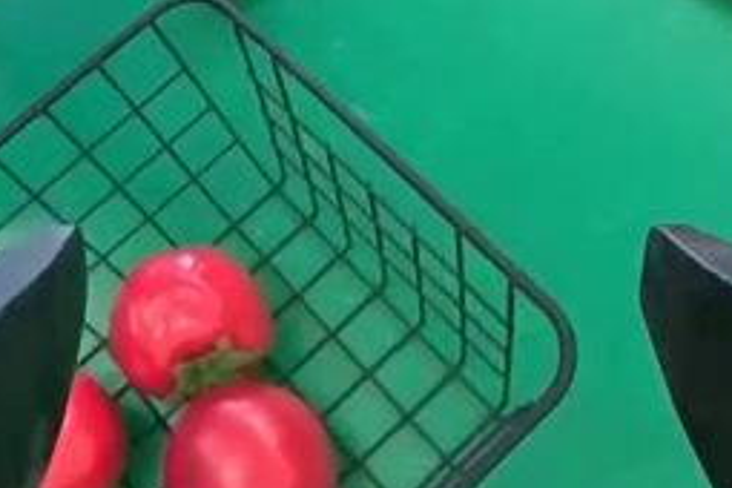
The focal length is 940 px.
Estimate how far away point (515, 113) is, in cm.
46.4
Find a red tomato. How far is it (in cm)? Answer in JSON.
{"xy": [251, 463], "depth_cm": 35.6}
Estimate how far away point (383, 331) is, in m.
0.426
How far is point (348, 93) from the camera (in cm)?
49.5
